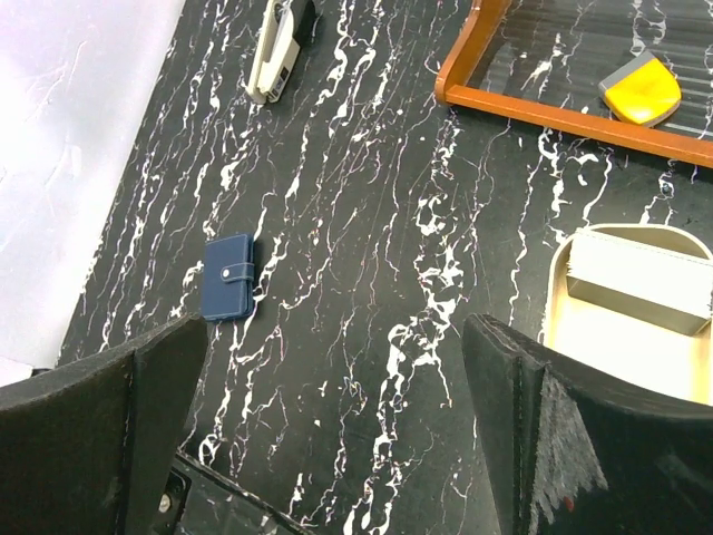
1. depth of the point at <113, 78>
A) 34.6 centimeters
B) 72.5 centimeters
B
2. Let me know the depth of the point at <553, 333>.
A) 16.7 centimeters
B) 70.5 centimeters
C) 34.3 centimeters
C
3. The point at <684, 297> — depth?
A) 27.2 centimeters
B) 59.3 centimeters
A
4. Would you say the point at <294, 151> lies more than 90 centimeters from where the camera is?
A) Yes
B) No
B
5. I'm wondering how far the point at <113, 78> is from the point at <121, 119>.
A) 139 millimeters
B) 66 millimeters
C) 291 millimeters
B
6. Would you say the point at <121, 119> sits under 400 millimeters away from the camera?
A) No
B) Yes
A
